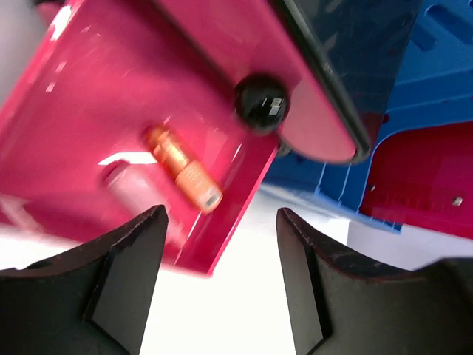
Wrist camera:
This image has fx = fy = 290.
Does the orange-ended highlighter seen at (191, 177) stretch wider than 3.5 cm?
Nope.
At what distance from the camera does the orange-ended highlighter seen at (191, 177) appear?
22.1 cm.
